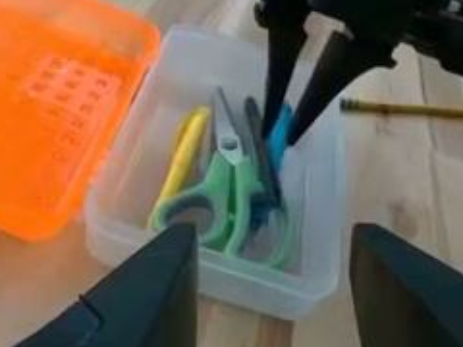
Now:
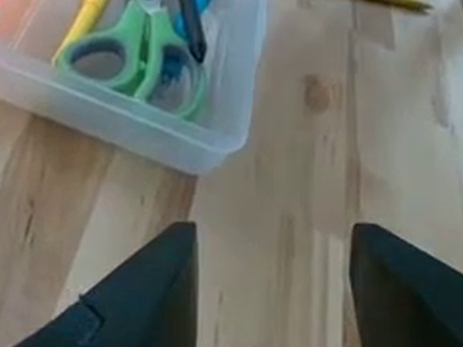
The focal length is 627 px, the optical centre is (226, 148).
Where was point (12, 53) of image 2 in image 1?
[112, 221]
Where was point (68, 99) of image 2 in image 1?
hidden
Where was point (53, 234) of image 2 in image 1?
out of view
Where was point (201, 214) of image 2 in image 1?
out of view
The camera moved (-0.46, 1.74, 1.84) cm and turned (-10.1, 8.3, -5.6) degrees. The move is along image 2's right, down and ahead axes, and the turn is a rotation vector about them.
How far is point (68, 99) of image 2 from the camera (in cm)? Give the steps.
Match in image 1: hidden, so can't triangulate
Estimated depth: about 28.0 cm
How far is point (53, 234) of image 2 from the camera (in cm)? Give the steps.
Match in image 1: out of view, so can't triangulate
Estimated depth: about 26.6 cm
